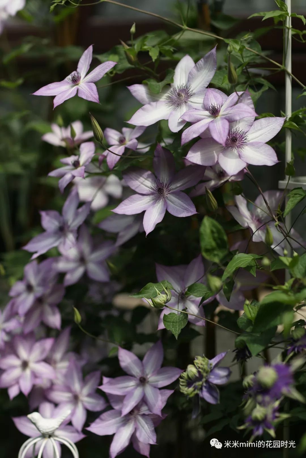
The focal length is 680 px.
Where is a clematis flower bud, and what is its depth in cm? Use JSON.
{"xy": [97, 129], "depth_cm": 89.2}
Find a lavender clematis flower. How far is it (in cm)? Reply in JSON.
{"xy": [239, 144], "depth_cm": 87.9}
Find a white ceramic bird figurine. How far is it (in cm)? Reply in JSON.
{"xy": [48, 422], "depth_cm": 88.9}
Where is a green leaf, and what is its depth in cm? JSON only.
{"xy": [213, 240], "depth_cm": 81.9}
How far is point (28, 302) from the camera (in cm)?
107.6
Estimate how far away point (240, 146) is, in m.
0.878
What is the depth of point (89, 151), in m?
1.010
